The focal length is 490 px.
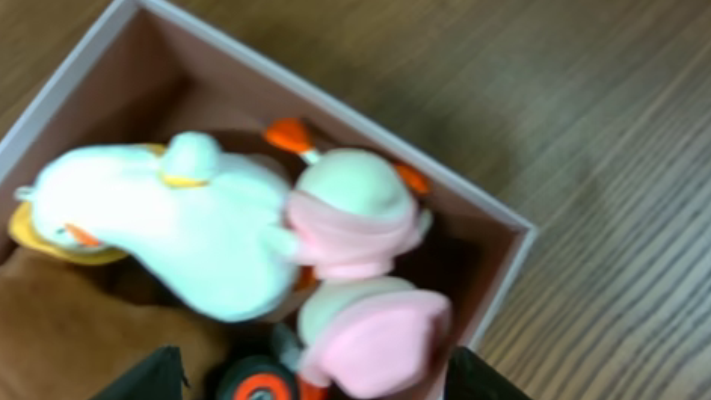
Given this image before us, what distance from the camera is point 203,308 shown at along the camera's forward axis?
0.209 metres

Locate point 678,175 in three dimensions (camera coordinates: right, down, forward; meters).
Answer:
(0.183, -0.014, 0.292)

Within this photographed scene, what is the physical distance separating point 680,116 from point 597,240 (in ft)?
0.301

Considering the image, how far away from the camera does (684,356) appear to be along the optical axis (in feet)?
0.898

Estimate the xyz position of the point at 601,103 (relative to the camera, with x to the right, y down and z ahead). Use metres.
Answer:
(0.143, -0.057, 0.298)

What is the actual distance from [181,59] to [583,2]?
242 mm

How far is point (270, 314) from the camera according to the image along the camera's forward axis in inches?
9.52

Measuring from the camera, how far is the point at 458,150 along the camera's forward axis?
286mm

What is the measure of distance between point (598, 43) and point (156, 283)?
0.288 meters

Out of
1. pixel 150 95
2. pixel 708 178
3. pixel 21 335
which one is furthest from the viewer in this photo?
pixel 708 178

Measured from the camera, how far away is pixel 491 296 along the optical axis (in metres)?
0.183

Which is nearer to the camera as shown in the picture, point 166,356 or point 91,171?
point 166,356

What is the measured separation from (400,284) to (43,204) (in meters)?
0.152

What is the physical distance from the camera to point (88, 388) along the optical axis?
175mm

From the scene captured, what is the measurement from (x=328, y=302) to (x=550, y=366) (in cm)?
14.5

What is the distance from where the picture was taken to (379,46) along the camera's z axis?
11.63 inches

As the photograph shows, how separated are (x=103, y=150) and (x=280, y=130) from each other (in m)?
0.075

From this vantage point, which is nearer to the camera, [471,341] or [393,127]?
[471,341]

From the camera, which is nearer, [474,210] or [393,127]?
[474,210]

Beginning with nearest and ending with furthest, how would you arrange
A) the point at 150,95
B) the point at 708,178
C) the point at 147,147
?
the point at 147,147
the point at 150,95
the point at 708,178

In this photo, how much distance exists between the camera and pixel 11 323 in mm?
176

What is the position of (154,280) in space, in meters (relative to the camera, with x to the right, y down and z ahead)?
(-0.100, 0.040, 0.236)

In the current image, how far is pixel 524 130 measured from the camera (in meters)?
0.291
